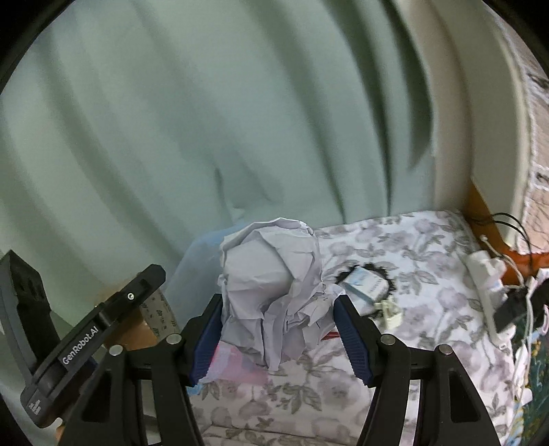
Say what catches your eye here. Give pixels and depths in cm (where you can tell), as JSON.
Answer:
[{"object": "flowered cloth", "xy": [429, 309], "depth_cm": 28.2}, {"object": "container", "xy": [192, 264], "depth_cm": 45.1}, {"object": "black band", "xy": [381, 271]}, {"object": "white clip", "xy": [388, 312], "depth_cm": 28.3}]

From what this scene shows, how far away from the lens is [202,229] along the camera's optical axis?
1.700 feet

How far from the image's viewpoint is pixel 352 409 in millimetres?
230

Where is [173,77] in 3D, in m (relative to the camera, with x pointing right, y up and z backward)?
(-0.199, 0.313, -0.272)

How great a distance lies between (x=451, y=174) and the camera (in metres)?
0.324

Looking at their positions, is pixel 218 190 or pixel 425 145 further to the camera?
pixel 218 190

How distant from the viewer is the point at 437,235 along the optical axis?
36.6 cm

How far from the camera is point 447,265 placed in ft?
1.028

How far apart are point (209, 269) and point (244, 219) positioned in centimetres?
19.1

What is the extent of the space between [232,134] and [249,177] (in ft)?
0.364

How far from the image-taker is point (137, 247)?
39.0cm

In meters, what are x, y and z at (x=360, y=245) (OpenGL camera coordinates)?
(0.188, -0.010, -0.454)

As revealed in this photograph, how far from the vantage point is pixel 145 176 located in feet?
1.302

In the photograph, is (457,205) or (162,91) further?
(457,205)

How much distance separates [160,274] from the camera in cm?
15.7

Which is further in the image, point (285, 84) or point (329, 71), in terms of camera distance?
point (285, 84)

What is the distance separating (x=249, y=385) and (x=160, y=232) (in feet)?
1.387

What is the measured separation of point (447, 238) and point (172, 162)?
628 millimetres
